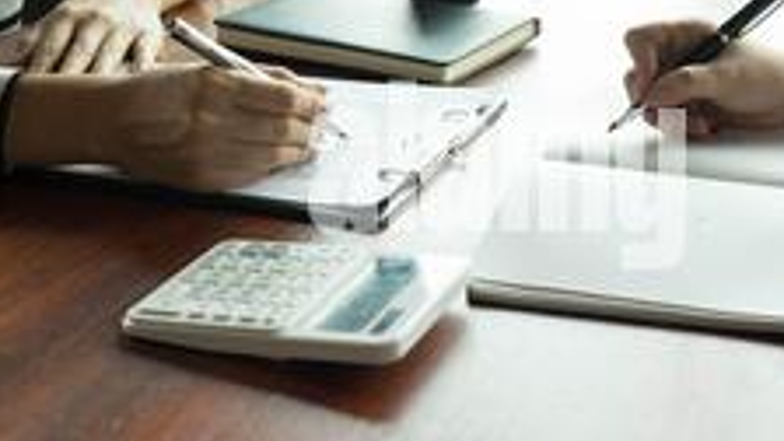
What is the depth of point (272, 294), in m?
0.752
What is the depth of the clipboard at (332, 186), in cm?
96.0
